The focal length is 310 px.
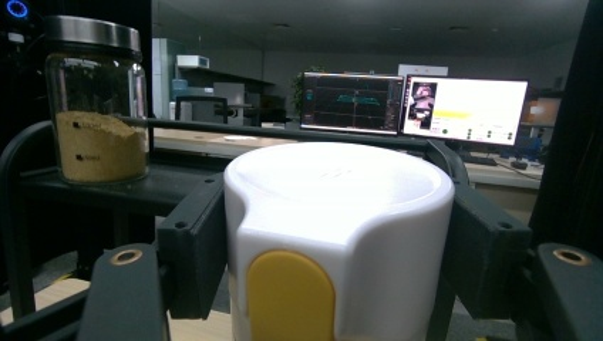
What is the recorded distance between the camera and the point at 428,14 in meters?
4.781

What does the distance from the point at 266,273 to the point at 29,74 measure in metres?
1.584

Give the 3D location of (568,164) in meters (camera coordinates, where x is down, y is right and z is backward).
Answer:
(-0.025, 0.905, -1.044)

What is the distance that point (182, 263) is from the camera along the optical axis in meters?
0.073

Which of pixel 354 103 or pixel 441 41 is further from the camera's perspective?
pixel 441 41

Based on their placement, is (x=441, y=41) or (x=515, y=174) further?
(x=441, y=41)

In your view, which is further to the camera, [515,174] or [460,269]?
[515,174]

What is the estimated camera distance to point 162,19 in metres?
5.233

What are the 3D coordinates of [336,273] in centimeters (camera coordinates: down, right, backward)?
(1.9, 0.7, -5.9)

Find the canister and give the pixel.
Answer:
(342, 228)

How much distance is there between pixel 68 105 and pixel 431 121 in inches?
71.45

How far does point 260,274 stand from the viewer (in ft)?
0.199

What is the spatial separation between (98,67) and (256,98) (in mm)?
6127

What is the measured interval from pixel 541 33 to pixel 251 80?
5139 mm

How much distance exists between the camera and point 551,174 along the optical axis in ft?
3.496

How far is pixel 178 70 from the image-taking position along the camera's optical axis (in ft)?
16.339

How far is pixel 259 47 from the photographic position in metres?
6.372

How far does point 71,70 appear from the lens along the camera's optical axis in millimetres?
193
